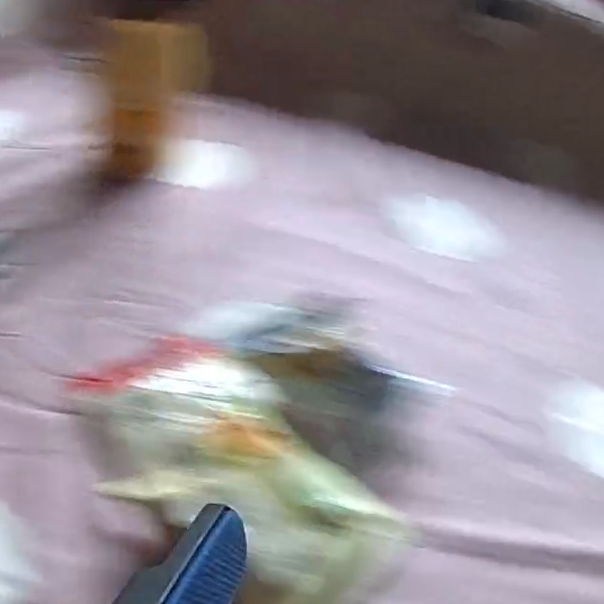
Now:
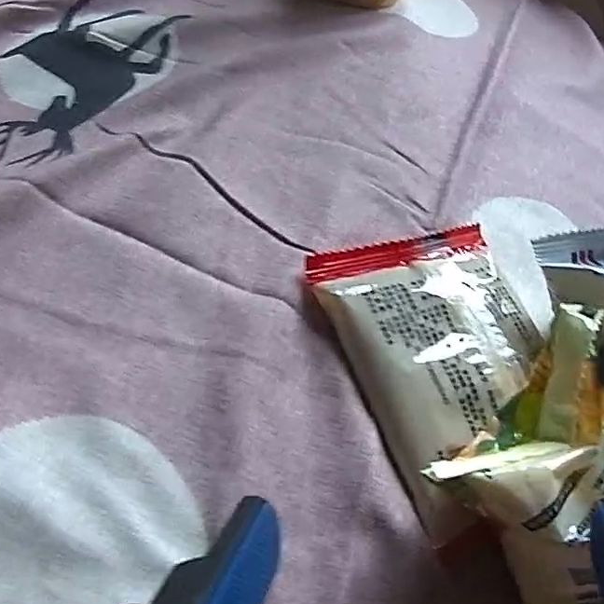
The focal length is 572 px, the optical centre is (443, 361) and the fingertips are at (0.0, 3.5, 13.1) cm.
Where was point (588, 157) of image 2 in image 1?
[324, 254]
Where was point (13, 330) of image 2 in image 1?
out of view
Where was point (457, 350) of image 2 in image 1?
[168, 424]
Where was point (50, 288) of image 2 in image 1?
out of view
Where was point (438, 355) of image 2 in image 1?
[157, 429]
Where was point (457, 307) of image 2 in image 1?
[167, 396]
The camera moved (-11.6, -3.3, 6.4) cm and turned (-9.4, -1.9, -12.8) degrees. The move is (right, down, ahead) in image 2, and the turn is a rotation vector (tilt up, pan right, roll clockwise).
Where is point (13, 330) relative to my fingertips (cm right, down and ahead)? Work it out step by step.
In image 1: out of view, so can't triangulate
Depth by eye: about 11.8 cm
Right of the camera: about -11.2 cm
Down from the camera: about -0.8 cm
Offset = (right, down, depth) - fingertips = (-11.2, -0.8, 11.8) - (0.0, 3.5, 13.1) = (-11.2, -4.3, -1.3) cm
If I closed now, would that point be between the fingertips? no
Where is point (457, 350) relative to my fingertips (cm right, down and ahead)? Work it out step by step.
In image 1: (168, 424)
Lens distortion: too large to triangulate
Depth by eye: about 16.9 cm
Right of the camera = (x - centre x) * depth / focal length = (457 - 443) * 16.9 / 572 = 0.4 cm
Down from the camera = (y - centre y) * depth / focal length = (350 - 361) * 16.9 / 572 = -0.3 cm
Offset = (right, down, depth) - fingertips = (0.4, -0.3, 16.9) - (0.0, 3.5, 13.1) = (0.4, -3.8, 3.8) cm
If I closed now, would that point be between the fingertips? no
